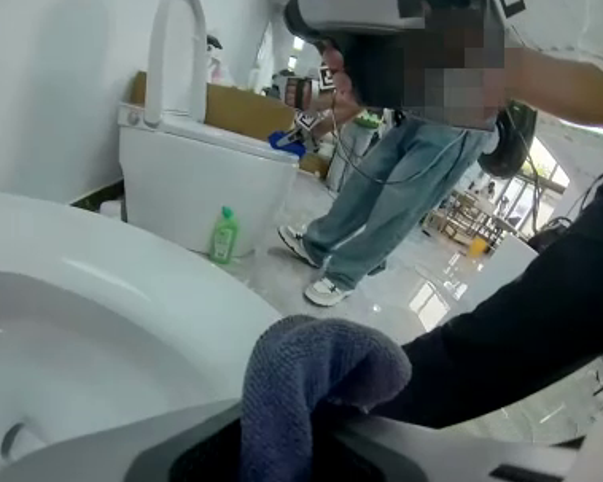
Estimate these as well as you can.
[request] distance camera the dark blue cloth near (293,392)
[reply] It's 6.9 cm away.
[request] Depth comparison between the point at (295,462) and the point at (263,196): which is farther?
[reply] The point at (263,196), by depth.
[request] distance camera the point at (352,353)
[reply] It's roughly 8.5 cm from the lens.
[request] If you measured from the camera, would the point at (455,244) or the point at (223,414) be closer?
[reply] The point at (223,414) is closer.
[request] Compared to the point at (156,88), how much farther from the lens is the point at (241,116)?
[reply] 41.2 cm more distance.
[request] Straight-line distance, the point at (223,414) to the dark blue cloth near (293,392)?
[reply] Looks like 3.3 cm.
